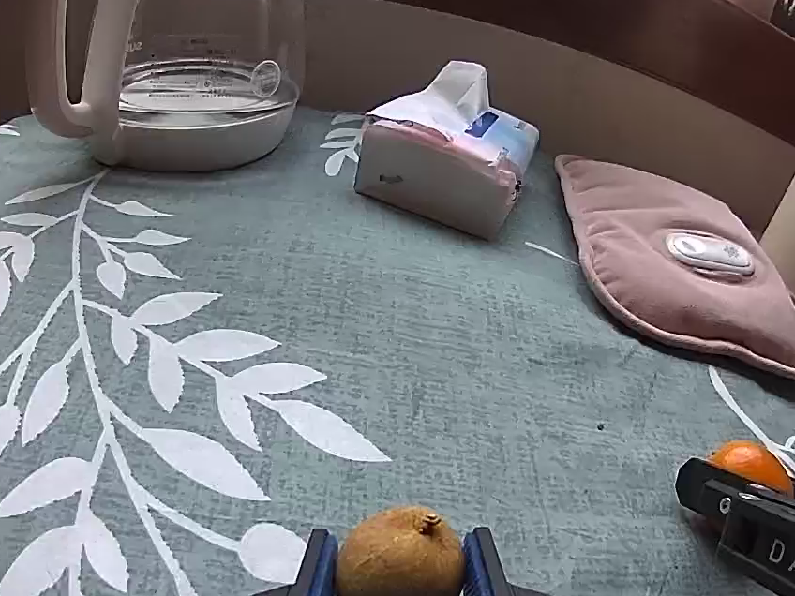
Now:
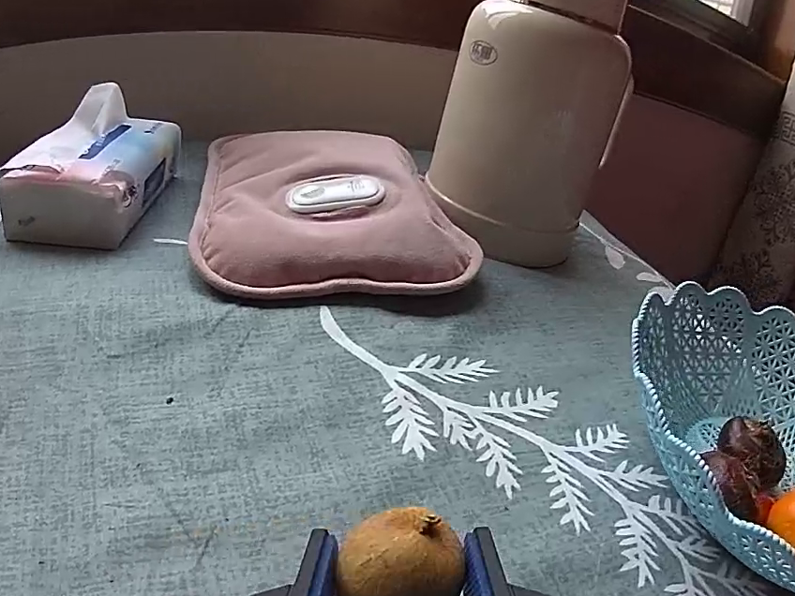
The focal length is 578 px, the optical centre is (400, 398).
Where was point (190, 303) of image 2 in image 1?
[597, 326]
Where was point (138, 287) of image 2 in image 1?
[540, 292]
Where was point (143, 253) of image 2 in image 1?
[522, 254]
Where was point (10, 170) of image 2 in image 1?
[382, 119]
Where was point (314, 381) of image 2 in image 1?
[719, 441]
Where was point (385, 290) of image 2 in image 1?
[759, 364]
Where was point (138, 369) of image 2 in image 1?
[562, 383]
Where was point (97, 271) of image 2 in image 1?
[485, 259]
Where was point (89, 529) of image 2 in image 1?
[546, 554]
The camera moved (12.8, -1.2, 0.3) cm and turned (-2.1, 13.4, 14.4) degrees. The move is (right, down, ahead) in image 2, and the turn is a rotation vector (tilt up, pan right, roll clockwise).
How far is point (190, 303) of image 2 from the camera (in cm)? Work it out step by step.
Match in image 1: (597, 326)
Lens distortion: too large to triangulate
Depth by eye ≈ 28.3 cm
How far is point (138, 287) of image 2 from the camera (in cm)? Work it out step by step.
Match in image 1: (540, 292)
Lens distortion: too large to triangulate
Depth by eye ≈ 28.5 cm
